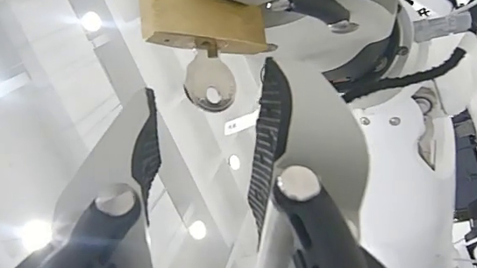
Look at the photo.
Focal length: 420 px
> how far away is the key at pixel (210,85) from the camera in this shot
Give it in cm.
Depth: 13 cm.
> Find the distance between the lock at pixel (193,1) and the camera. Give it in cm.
Roughly 13 cm.
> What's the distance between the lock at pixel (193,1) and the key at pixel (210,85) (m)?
About 0.03 m.
